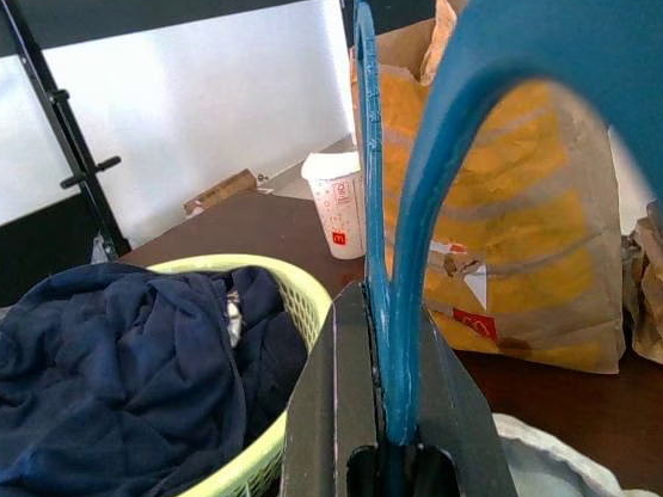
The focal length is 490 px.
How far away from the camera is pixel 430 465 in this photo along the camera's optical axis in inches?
2.65

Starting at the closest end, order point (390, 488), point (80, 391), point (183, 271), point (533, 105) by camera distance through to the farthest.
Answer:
point (390, 488), point (533, 105), point (80, 391), point (183, 271)

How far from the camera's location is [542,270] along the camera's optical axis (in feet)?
1.049

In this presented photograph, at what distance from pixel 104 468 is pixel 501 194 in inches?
11.50

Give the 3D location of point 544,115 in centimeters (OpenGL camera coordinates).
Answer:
(12.5, 7.8, -28.0)

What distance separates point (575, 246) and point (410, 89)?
0.493ft

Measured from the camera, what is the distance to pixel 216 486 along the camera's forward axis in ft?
0.801

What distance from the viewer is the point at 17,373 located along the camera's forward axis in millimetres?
353

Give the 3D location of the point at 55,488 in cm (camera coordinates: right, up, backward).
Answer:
(-15.7, -13.6, -28.0)

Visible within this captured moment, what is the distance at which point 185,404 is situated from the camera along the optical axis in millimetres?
333

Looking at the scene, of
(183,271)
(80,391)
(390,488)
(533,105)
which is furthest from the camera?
(183,271)

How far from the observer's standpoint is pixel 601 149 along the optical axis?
0.325 meters

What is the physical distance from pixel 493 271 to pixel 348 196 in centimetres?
28.4

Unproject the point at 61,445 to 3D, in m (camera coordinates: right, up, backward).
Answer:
(-0.167, -0.121, -0.303)

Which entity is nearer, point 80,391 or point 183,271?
point 80,391

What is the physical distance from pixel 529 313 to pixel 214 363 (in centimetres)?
23.1

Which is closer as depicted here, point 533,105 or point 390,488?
point 390,488

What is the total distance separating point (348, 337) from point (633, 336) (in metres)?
0.382

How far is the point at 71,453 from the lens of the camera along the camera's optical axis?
0.300 metres

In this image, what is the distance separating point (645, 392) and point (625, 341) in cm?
4.9

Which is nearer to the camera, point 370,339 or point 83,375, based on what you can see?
point 370,339

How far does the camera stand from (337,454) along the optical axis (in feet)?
0.212

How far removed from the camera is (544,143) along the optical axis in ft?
0.933
